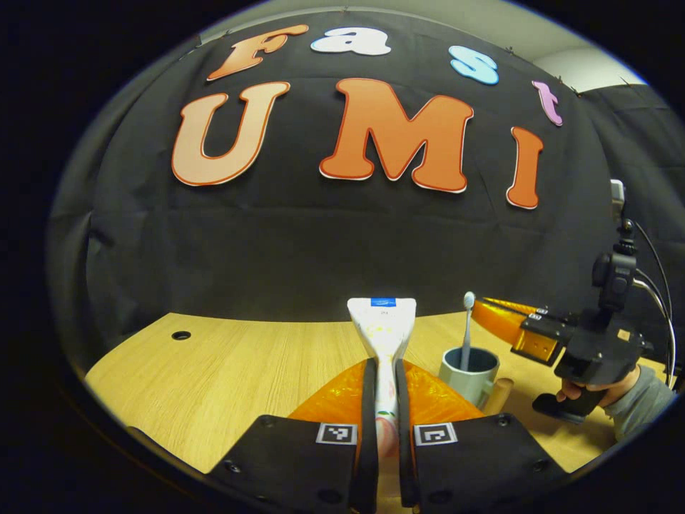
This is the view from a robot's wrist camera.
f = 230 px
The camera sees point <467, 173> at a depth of 20in.
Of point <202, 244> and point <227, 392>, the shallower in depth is point <227, 392>.
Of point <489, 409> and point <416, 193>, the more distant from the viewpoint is point <416, 193>.
